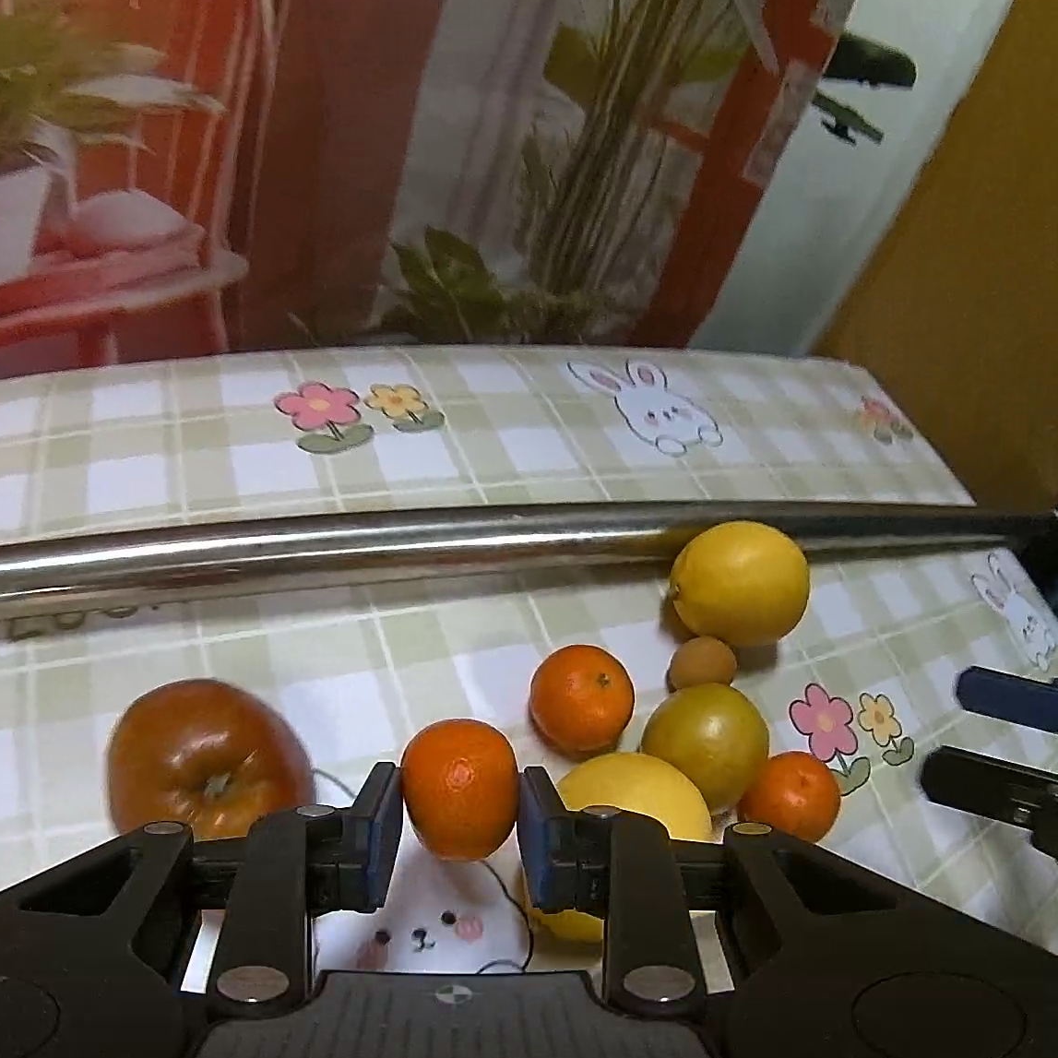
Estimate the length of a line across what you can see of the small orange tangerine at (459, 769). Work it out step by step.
Real span ≈ 3.2 cm
Edge pixels: (459, 719), (459, 861)
Span in the image = 861 - 719 = 142 px
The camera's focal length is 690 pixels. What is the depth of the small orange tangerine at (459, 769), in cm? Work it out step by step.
Distance from the camera = focal length × real span / span in the image = 690 × 3.2 / 142 = 15.5 cm
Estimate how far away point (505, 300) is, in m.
0.57
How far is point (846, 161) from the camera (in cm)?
81.6
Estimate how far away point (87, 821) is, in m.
0.19
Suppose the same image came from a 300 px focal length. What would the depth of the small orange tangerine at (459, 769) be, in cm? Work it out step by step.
Distance from the camera = focal length × real span / span in the image = 300 × 3.2 / 142 = 6.8 cm
